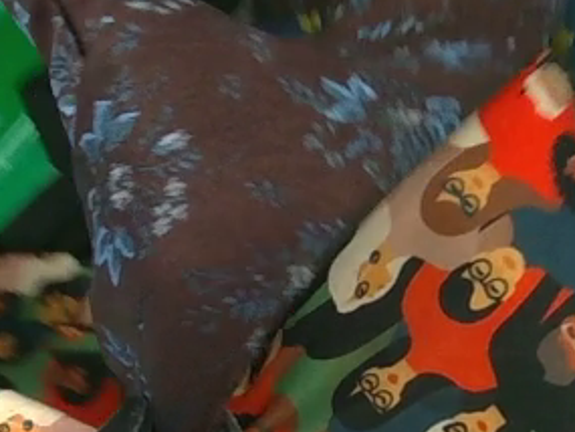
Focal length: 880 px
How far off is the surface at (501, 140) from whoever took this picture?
Approximately 19.6 centimetres.
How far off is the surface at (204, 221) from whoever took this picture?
Approximately 12.7 centimetres.
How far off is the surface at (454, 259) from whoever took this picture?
Approximately 19.3 centimetres.
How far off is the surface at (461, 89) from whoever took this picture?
Approximately 18.9 centimetres.
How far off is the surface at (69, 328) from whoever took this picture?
Approximately 25.1 centimetres.
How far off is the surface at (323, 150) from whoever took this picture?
Approximately 14.6 centimetres.
